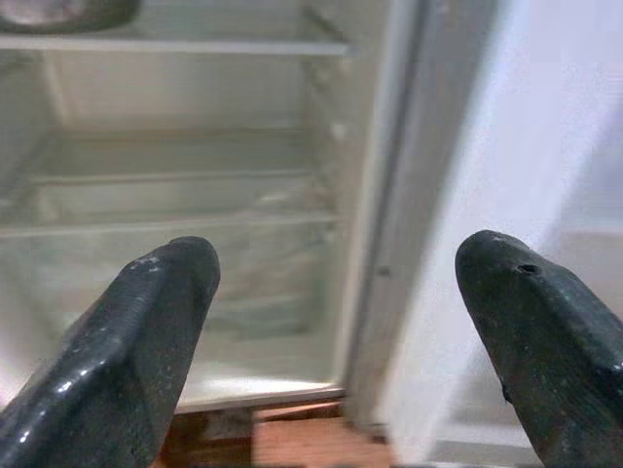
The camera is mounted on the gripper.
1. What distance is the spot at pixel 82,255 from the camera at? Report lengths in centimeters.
Around 43.8 cm
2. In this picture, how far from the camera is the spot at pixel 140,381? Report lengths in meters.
Around 0.062 m
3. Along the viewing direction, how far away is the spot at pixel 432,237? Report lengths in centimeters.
Around 28.7 cm
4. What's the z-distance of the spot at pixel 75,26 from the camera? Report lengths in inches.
Around 12.4 in
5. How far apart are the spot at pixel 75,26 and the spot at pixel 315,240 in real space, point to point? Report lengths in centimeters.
Around 30.3 cm
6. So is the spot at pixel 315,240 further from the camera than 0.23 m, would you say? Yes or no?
Yes
